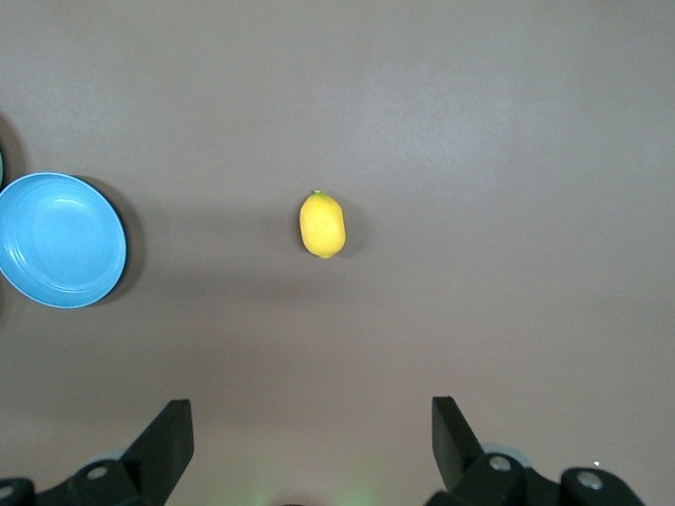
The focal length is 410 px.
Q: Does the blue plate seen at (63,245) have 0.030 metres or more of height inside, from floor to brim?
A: no
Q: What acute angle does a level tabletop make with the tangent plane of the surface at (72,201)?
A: approx. 4°
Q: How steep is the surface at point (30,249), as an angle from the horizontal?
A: approx. 18°
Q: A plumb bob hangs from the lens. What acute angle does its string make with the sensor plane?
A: approx. 78°
